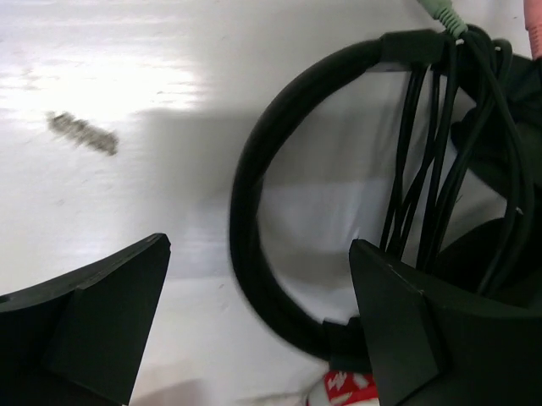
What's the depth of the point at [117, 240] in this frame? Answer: 17.8 centimeters
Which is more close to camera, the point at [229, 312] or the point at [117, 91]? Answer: The point at [117, 91]
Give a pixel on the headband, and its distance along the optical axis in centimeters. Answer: [246, 211], 14.3 centimeters
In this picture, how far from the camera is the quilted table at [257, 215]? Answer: I don't see the quilted table anywhere in the frame.
